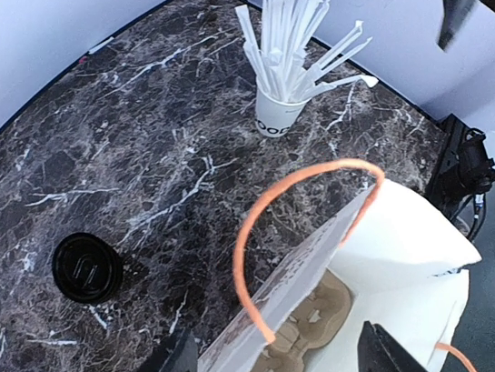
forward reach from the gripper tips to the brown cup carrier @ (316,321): 22 centimeters
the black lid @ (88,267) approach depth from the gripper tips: 20 centimeters
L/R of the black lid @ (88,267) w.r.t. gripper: Left
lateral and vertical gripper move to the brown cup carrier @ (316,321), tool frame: 6 centimeters to the right; 26 centimeters down
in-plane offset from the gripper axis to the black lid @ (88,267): 24 centimeters to the left; 16 centimeters down
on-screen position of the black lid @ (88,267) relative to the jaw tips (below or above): Above
